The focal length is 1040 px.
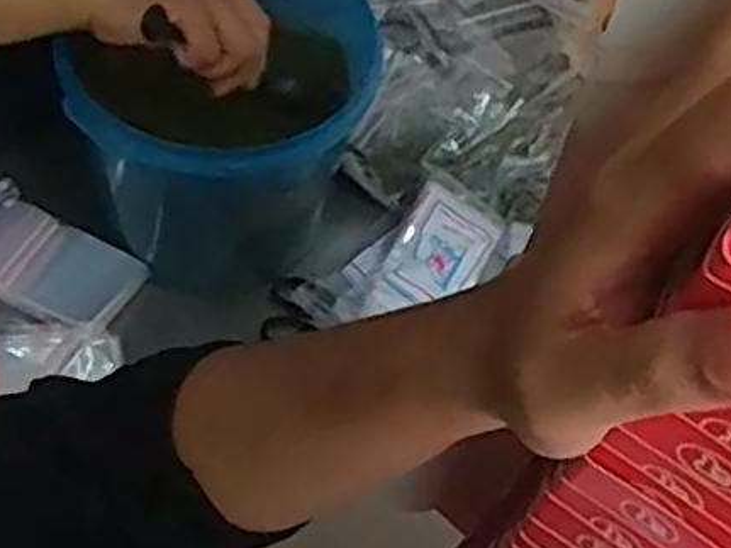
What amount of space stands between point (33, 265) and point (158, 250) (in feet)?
0.30

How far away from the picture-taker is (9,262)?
0.73 m

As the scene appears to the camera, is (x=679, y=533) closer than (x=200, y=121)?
Yes

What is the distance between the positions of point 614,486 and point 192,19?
1.327 feet

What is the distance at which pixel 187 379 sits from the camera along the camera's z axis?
37.8cm

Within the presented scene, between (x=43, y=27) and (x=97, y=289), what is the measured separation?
0.21 meters

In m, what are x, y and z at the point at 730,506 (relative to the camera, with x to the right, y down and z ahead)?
(0.085, 0.055, 0.251)

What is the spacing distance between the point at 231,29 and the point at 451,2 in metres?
0.21

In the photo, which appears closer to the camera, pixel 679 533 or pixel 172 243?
pixel 679 533

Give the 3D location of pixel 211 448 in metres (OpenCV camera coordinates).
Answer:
(-0.054, 0.061, 0.357)

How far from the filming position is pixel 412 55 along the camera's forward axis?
75.5 cm

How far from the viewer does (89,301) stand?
2.357 ft

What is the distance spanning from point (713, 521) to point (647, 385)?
8.3 cm

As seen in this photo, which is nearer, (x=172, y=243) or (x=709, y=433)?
(x=709, y=433)

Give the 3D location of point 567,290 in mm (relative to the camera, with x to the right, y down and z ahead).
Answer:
(44, 4, 235)

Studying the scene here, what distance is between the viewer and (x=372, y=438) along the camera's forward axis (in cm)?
32.4

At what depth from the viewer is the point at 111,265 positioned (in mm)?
733

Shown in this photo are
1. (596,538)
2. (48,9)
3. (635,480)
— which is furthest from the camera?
(48,9)

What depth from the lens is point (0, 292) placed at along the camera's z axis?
712 mm

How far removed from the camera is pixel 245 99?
0.67 metres

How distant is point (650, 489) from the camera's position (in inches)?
10.60

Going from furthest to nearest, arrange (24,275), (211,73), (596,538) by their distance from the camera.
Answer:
(24,275) > (211,73) > (596,538)

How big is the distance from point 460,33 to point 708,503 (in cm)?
55.9
